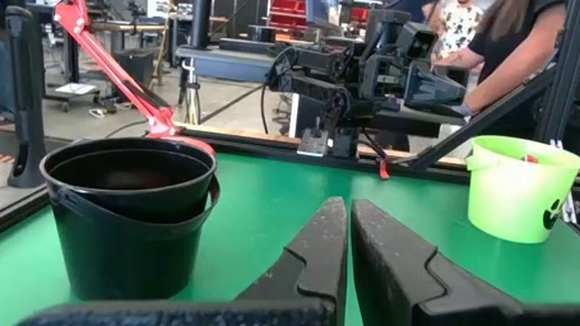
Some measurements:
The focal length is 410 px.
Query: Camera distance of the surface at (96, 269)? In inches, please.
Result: 13.7 in
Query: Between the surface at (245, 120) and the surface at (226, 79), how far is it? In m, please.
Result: 2.701 m
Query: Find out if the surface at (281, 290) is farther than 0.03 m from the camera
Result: yes
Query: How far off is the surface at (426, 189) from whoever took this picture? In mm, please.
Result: 711 mm
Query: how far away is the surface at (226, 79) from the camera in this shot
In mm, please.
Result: 1164 mm
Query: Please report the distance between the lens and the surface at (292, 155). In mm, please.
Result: 789 mm
